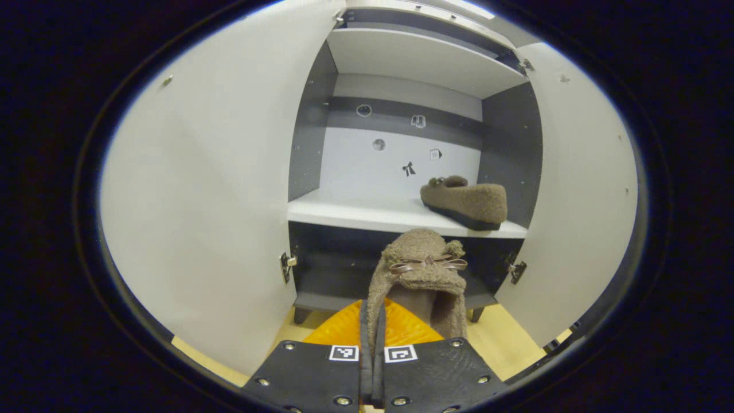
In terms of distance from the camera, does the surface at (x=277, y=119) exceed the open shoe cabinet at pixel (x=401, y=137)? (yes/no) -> no
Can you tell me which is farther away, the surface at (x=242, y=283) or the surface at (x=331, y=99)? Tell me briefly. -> The surface at (x=331, y=99), I'd say.
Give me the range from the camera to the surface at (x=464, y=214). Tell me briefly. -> About 27.2 cm from the camera.
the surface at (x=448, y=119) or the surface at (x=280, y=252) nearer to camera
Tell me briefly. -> The closer one is the surface at (x=280, y=252).
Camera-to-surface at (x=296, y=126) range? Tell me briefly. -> Roughly 28.3 cm from the viewpoint.
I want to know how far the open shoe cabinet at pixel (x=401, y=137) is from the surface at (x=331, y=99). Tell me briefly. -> I get 24.2 cm.
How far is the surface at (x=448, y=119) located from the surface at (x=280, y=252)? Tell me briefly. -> I'd say 59.3 cm.
